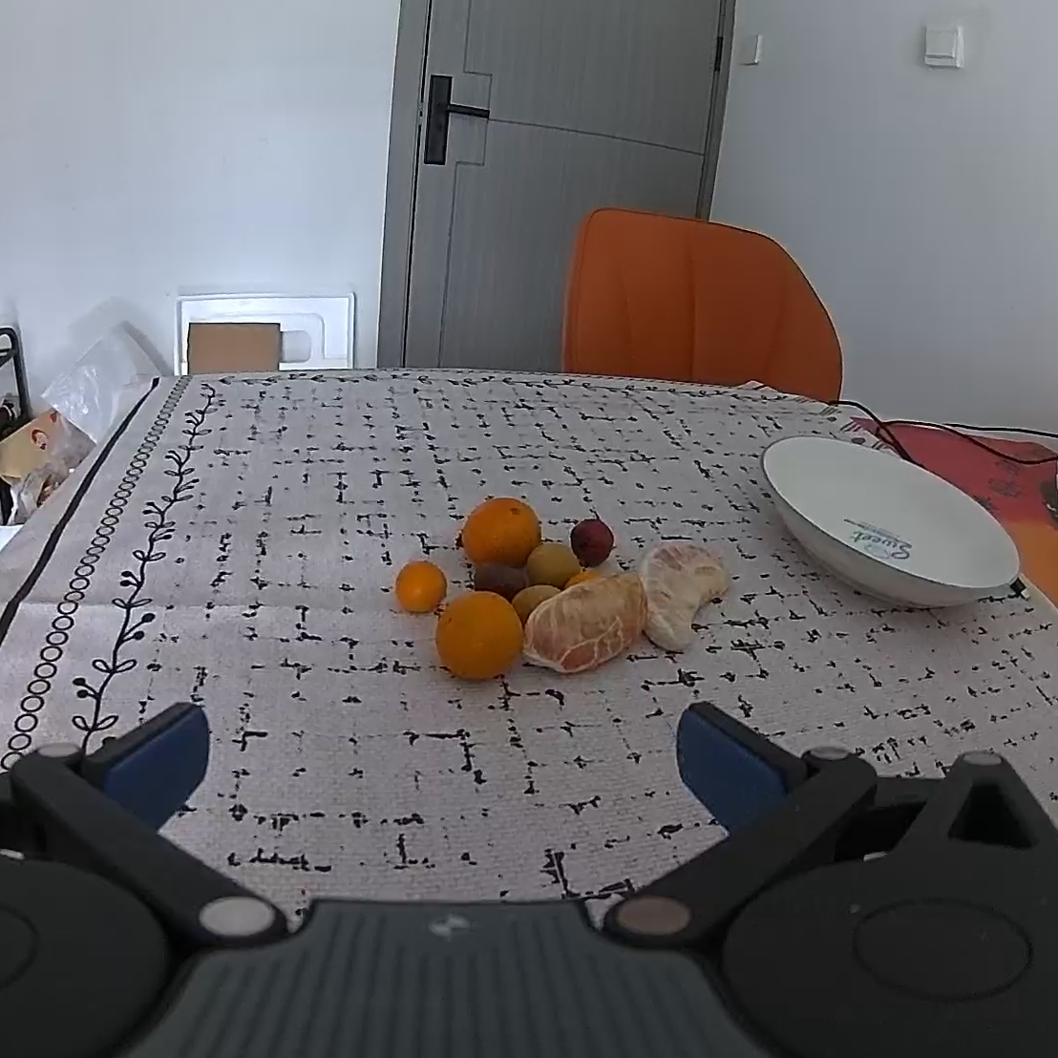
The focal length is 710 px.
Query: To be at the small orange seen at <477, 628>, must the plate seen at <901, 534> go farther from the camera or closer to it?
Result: closer
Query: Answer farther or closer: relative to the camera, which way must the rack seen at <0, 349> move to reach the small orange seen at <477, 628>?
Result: closer
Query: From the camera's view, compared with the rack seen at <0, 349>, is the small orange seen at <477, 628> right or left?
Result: right
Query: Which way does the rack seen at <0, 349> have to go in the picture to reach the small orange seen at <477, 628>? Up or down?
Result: down
